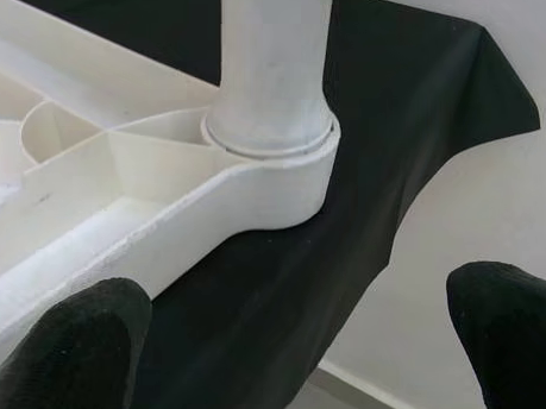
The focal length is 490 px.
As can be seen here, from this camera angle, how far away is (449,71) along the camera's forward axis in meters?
0.368

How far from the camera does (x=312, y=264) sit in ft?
0.674

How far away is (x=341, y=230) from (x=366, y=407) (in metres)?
0.776

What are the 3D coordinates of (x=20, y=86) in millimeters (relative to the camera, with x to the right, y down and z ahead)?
(-125, -58, 241)

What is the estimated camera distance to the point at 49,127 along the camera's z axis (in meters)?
0.221

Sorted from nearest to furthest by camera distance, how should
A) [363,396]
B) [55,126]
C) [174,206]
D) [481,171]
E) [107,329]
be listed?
[107,329]
[174,206]
[55,126]
[481,171]
[363,396]

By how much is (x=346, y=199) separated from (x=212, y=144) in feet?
0.244

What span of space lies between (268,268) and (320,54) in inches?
3.34

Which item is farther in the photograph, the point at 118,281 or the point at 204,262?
the point at 204,262

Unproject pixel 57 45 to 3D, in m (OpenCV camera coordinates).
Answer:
(-0.123, -0.091, 0.281)

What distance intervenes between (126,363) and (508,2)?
18.90 inches

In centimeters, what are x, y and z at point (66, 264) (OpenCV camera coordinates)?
(-7.7, 2.2, 17.8)

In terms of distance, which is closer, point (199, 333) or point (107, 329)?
point (107, 329)

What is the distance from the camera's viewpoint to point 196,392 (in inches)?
6.06

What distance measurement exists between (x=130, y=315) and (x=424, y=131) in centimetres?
26.3

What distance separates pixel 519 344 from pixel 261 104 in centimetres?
13.1

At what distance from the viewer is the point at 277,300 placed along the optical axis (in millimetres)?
188

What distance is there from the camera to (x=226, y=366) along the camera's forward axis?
0.539 feet

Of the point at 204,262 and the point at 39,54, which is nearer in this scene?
the point at 204,262

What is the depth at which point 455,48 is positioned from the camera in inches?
15.45

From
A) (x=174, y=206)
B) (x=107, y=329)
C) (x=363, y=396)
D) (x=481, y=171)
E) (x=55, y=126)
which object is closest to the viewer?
(x=107, y=329)

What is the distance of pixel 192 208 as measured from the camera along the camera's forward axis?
0.567 feet

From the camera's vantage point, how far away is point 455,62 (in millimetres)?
379
